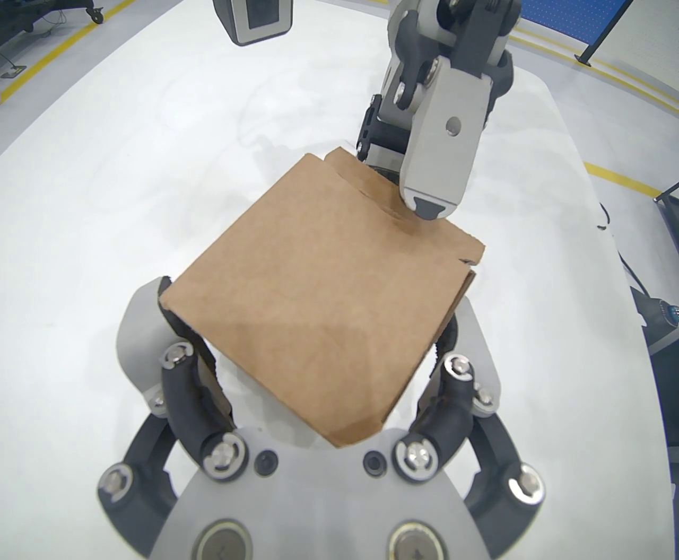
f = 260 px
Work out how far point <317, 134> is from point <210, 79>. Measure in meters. 0.14
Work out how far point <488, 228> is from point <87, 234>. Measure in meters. 0.32
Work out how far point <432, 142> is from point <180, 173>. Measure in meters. 0.20
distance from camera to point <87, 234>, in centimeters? 17
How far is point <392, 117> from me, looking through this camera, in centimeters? 13
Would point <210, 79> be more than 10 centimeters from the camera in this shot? yes
